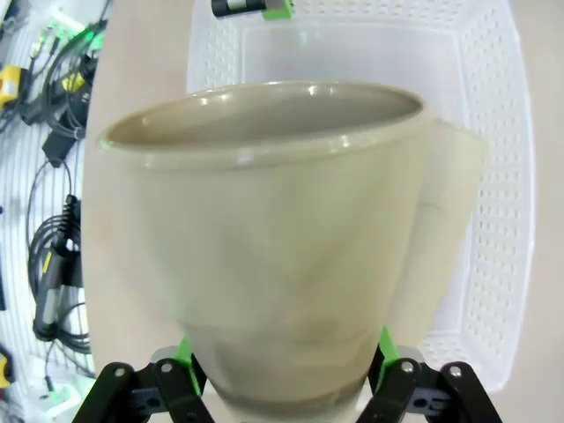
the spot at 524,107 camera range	146 mm.
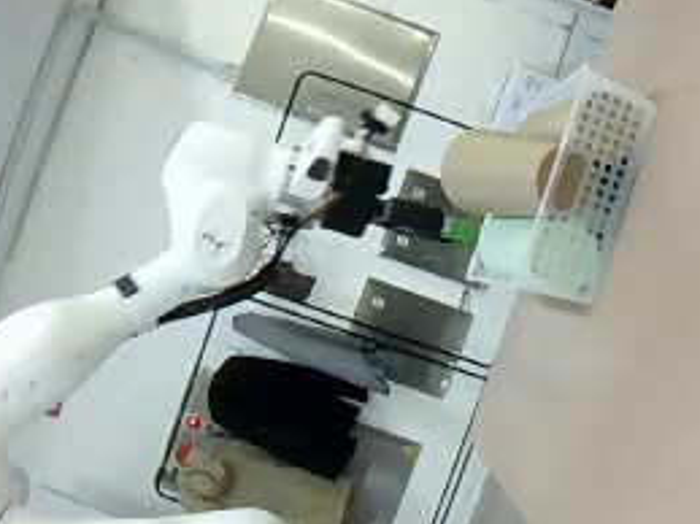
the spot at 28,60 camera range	3909 mm.
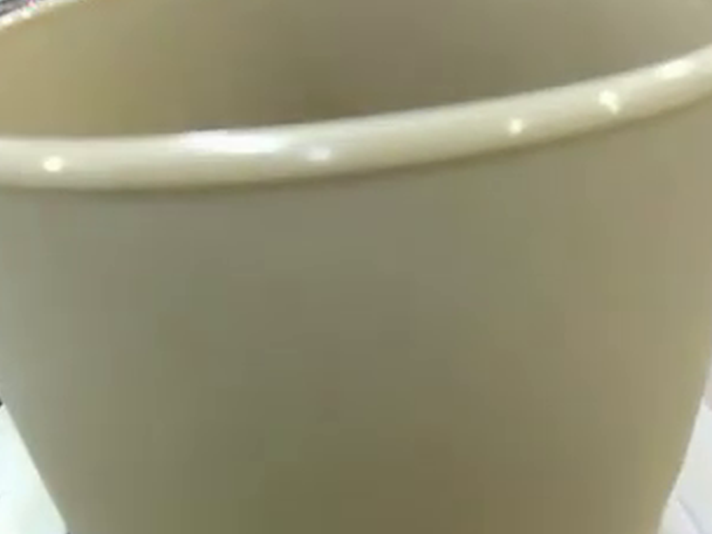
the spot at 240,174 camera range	51 mm.
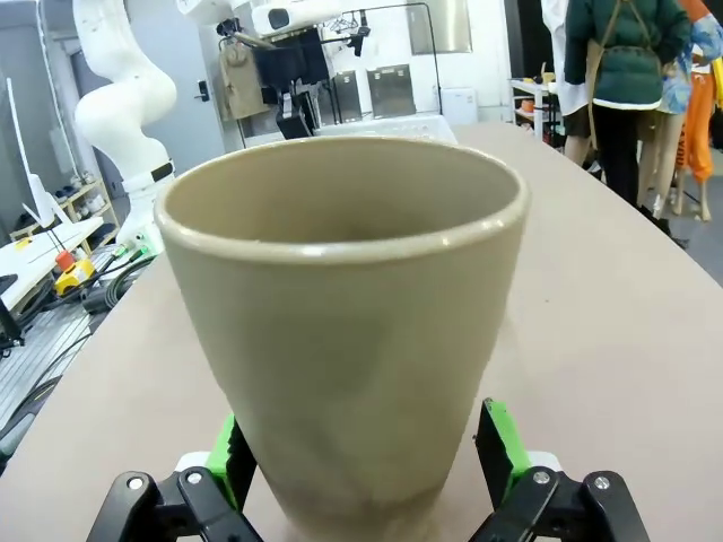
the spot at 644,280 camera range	291 mm.
